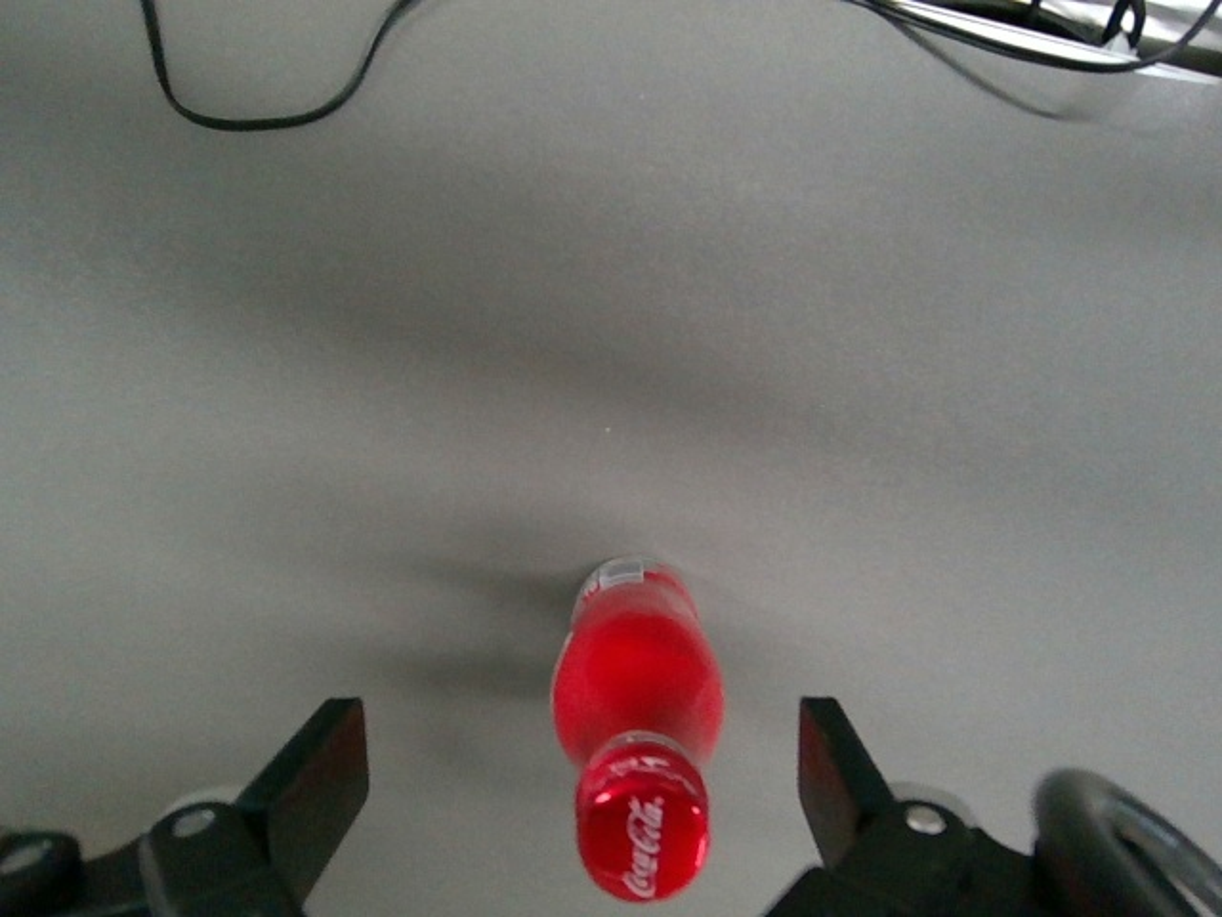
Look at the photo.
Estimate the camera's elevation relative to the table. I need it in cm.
32.5

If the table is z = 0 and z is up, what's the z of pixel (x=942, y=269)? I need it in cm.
0.0

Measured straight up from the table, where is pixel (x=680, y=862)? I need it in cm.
18.5

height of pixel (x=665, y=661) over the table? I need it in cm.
12.5

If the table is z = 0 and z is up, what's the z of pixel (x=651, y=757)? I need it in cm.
17.6

